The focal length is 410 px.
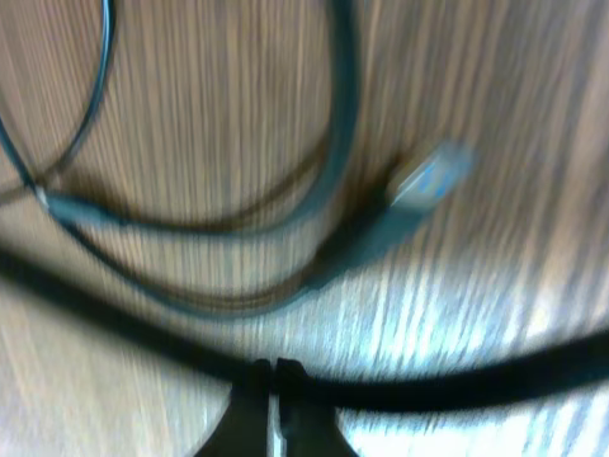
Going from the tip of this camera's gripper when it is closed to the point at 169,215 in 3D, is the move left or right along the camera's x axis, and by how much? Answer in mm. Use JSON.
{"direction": "left", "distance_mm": 39}

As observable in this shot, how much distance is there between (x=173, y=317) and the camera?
0.15 m

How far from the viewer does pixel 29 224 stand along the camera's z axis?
180mm

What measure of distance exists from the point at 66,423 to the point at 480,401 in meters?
0.24

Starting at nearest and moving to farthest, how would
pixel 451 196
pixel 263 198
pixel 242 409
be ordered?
pixel 242 409 → pixel 451 196 → pixel 263 198

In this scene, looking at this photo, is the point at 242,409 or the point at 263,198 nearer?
the point at 242,409

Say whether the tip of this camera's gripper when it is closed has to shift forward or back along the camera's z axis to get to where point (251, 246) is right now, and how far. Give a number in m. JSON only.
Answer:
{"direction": "forward", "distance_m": 0.028}

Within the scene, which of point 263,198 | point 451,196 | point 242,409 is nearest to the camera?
point 242,409

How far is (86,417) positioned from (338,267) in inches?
7.63

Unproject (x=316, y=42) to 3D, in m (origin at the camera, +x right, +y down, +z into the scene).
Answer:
(0.003, -0.042, 0.094)

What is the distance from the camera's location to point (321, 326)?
0.12 meters

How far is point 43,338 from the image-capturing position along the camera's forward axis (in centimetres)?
21.1

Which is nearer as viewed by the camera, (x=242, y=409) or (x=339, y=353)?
(x=242, y=409)

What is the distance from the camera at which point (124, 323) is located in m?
0.17

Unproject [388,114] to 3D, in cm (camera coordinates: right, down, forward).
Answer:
(1.8, -2.5, 9.2)

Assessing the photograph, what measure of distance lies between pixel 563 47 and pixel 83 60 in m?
0.13

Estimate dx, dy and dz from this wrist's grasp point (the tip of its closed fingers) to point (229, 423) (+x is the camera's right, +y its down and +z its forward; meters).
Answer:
(-0.006, -0.004, -0.031)

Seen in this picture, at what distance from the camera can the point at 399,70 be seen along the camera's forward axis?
0.09 metres

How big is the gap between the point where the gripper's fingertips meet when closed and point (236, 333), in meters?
0.05

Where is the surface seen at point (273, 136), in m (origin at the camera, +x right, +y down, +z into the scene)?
(-0.008, -0.024, 0.107)

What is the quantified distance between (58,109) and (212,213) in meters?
0.07

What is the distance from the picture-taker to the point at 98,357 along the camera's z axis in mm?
190

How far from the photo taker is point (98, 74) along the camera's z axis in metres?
0.13

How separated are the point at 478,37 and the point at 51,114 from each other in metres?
0.14

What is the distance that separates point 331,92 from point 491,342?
69 mm

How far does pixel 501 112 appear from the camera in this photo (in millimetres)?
82
